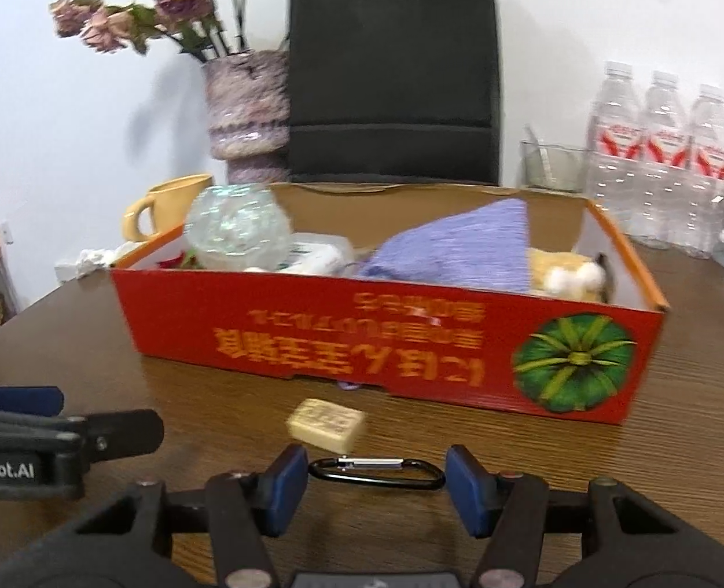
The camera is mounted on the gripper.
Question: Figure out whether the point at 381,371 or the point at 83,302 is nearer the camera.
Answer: The point at 381,371

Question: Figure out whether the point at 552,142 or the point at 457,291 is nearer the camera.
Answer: The point at 457,291

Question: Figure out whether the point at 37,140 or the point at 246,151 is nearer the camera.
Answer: The point at 246,151

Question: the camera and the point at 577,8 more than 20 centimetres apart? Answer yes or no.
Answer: Yes

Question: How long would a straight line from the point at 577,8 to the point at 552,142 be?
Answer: 19.8 centimetres

